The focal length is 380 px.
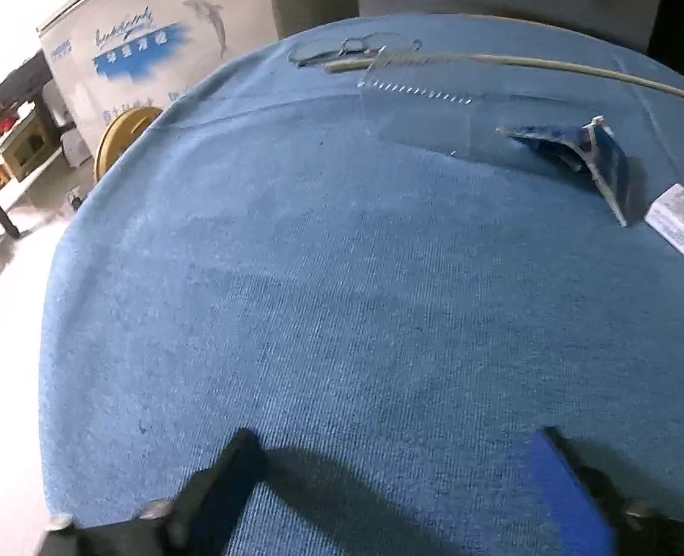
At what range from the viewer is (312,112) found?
25.8 cm

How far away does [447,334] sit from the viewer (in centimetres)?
13.4

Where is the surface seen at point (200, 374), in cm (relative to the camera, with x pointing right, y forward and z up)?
(-5.7, 13.8, -3.6)

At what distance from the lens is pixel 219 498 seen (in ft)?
0.252

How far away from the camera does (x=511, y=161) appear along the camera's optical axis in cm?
19.6

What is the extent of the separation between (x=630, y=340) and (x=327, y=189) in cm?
16.1

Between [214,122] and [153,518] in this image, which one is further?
[214,122]

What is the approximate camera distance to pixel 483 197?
178mm

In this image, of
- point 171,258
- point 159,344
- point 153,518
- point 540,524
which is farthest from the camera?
point 171,258

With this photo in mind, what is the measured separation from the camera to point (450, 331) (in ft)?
0.439

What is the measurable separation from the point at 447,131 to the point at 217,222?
0.440ft

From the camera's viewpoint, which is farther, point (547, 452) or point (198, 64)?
point (198, 64)

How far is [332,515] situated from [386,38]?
428 millimetres

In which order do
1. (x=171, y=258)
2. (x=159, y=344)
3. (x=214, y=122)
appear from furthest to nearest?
(x=214, y=122)
(x=171, y=258)
(x=159, y=344)

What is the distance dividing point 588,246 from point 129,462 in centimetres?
22.3

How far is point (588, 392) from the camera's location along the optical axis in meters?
0.110

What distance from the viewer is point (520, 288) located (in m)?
0.142

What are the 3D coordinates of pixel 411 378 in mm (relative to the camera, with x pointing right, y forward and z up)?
(24, 125, -35)

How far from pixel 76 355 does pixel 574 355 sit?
226mm

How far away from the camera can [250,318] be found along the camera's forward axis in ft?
0.494

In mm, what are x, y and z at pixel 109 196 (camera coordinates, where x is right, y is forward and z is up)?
(-167, 228, 63)

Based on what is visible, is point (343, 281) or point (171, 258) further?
point (171, 258)

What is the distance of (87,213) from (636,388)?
32.5 cm
